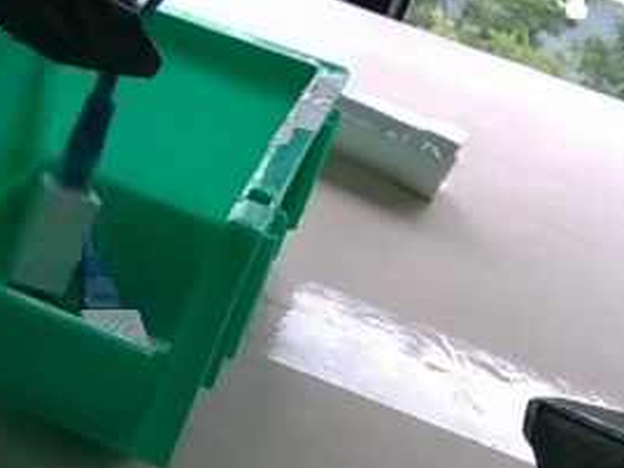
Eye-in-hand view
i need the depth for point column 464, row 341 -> approx. 14.5 inches
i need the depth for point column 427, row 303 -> approx. 15.2 inches
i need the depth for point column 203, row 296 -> approx. 9.4 inches
